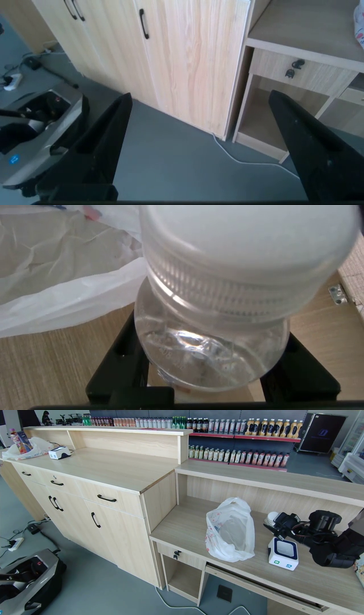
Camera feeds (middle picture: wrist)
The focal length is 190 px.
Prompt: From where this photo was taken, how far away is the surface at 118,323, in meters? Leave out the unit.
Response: 0.229

